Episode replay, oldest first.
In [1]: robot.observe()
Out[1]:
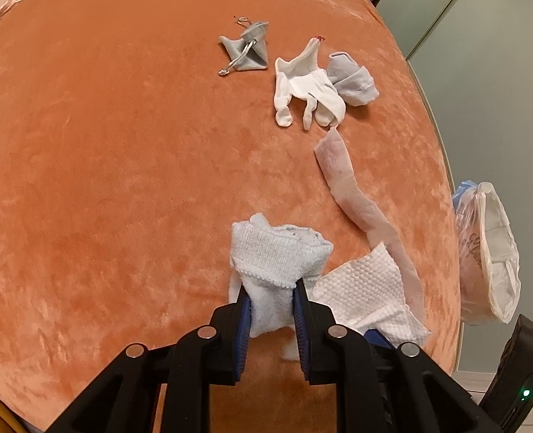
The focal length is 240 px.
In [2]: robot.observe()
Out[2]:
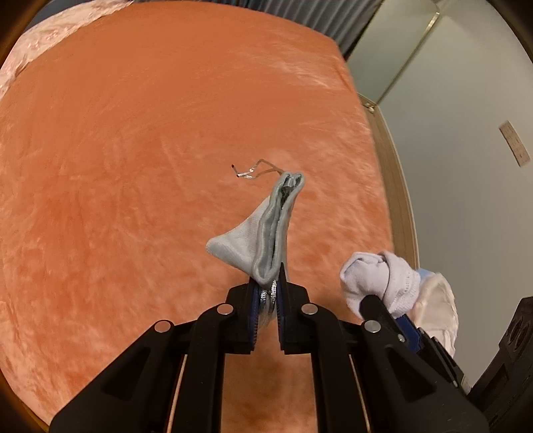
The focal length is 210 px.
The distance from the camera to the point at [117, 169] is 21.6 cm.
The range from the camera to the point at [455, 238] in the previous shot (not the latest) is 26.9 cm.
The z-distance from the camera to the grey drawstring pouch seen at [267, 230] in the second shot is 10.9 cm.
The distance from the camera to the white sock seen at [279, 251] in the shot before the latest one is 11.4 cm.
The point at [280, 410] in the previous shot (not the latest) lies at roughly 14.1 cm from the camera.
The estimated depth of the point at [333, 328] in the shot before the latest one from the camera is 7.8 cm.
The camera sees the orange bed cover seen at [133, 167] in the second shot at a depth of 22.5 cm.
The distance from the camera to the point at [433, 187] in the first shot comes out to 27.8 cm.
